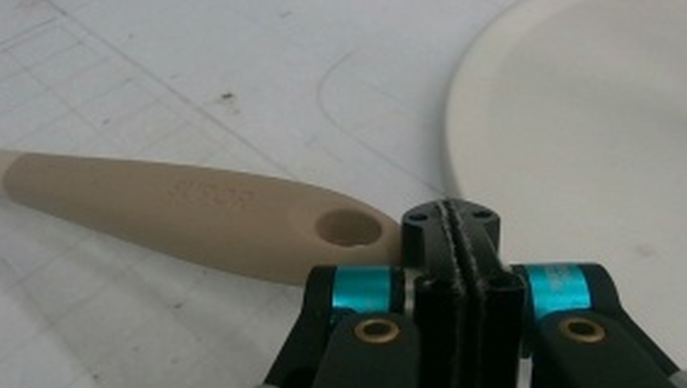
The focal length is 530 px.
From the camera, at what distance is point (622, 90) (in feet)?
0.55

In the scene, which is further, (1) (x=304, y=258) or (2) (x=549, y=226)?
(2) (x=549, y=226)

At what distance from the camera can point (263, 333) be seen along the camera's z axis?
13.7 cm

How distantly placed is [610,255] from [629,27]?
0.11 m

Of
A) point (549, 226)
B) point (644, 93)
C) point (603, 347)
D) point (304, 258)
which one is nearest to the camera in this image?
point (603, 347)

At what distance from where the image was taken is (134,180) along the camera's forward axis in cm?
14.7

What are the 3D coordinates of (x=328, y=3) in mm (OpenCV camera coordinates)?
(-6, -84, 241)

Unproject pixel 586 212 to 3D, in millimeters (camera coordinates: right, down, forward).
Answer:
(67, 5, 139)

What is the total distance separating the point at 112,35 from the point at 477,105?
0.16 metres

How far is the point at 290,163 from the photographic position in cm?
17.7

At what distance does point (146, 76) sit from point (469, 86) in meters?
0.12

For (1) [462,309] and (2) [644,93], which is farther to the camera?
(2) [644,93]

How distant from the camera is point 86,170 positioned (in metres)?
0.16

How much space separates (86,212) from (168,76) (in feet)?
0.26

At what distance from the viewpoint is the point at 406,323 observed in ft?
0.23

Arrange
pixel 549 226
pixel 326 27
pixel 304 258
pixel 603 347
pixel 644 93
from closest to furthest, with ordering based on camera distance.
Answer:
pixel 603 347 < pixel 304 258 < pixel 549 226 < pixel 644 93 < pixel 326 27

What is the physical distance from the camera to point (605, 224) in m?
0.14

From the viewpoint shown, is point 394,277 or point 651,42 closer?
point 394,277

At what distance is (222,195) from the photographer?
0.400ft

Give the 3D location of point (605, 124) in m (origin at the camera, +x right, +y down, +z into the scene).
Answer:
(0.082, -0.022, 0.160)

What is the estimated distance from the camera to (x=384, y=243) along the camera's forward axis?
10.9 cm

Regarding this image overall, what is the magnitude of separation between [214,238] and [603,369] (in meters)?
0.08
